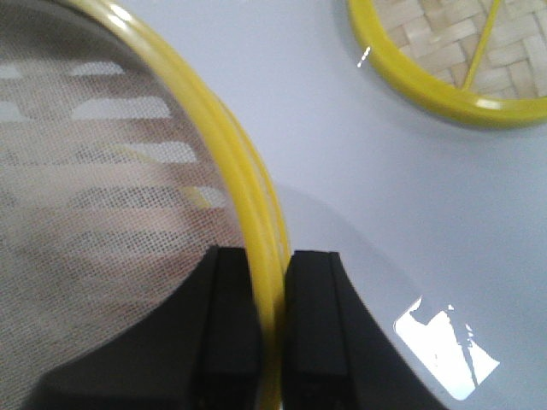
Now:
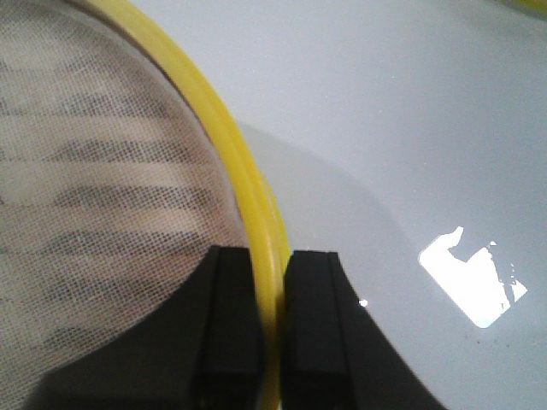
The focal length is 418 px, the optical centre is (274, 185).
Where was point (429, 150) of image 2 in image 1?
[395, 228]
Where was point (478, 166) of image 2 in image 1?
[435, 242]
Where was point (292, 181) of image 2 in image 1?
hidden
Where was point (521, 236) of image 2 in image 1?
[474, 302]
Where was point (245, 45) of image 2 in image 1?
hidden
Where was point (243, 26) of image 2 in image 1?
hidden
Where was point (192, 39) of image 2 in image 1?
hidden
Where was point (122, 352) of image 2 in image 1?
on the gripper
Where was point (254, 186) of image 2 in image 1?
moved
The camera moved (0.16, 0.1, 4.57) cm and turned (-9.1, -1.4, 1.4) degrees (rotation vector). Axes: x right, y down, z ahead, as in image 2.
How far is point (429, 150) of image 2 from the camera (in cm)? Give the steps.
Same point in image 1: (395, 228)
Lens distortion: small
Corrected for the turn = (395, 228) rotated by (9.1, 1.4, -1.4) degrees = (406, 158)
Disparity in x = 406 - 429 = -23 px
Pixels from centre = 406 - 274 = 132 px
Depth = (focal length * move right - pixels from centre * move ahead) / disparity = (418 * 0.16 - 132 * 4.57) / (-23) = (66.88 - 603.24) / (-23) = -536.36 / (-23) = 23.3 cm
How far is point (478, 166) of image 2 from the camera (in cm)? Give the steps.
Same point in image 1: (435, 242)
Lens distortion: small
Corrected for the turn = (435, 242) rotated by (9.1, 1.4, -1.4) degrees = (446, 171)
Disparity in x = 446 - 478 = -32 px
Pixels from centre = 446 - 274 = 172 px
Depth = (focal length * move right - pixels from centre * move ahead) / disparity = (418 * 0.16 - 172 * 4.57) / (-32) = (66.88 - 786.04) / (-32) = -719.16 / (-32) = 22.5 cm
